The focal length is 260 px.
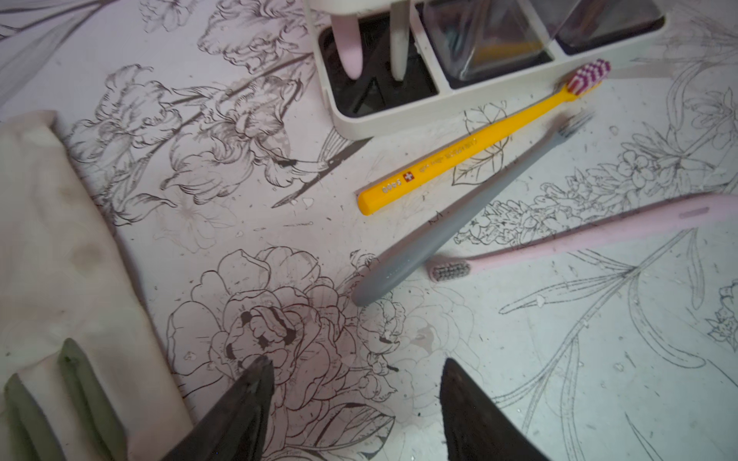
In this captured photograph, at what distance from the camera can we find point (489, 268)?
15.3 centimetres

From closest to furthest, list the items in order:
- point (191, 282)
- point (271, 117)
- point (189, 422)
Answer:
point (189, 422), point (191, 282), point (271, 117)

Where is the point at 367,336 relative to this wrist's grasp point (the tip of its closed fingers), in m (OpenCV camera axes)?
(0.006, 0.009, 0.052)

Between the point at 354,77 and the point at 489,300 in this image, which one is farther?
the point at 354,77

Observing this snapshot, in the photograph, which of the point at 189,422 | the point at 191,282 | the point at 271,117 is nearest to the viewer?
the point at 189,422

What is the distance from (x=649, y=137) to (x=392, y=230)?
0.178 meters

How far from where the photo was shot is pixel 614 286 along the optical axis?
0.481 ft

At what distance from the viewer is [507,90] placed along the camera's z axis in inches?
6.82

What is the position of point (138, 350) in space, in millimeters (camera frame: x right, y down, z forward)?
(-122, 66, 145)

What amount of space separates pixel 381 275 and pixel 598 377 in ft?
0.408

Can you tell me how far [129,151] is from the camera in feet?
0.611

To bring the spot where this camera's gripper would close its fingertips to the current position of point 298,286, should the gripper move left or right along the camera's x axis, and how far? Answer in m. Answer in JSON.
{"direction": "left", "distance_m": 0.036}

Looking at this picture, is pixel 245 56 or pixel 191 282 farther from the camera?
pixel 245 56

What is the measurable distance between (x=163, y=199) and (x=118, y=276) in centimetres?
5.1

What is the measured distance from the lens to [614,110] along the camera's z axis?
175 mm

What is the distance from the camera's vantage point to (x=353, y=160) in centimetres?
17.6

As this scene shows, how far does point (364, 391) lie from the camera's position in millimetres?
141

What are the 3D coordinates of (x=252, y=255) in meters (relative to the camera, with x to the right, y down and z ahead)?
(-0.065, 0.017, 0.163)

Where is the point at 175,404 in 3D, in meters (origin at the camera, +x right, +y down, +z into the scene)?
(-0.098, 0.091, 0.140)

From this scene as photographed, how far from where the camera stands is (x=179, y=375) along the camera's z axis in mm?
147

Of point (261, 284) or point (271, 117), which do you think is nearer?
point (261, 284)

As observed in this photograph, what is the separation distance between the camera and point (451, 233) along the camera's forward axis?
157mm

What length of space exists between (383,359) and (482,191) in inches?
4.46

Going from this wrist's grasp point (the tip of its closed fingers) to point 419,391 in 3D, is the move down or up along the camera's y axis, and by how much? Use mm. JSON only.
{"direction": "down", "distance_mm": 33}

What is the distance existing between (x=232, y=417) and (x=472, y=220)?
149 millimetres

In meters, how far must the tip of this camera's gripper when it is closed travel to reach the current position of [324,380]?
0.059

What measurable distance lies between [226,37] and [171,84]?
5.6 cm
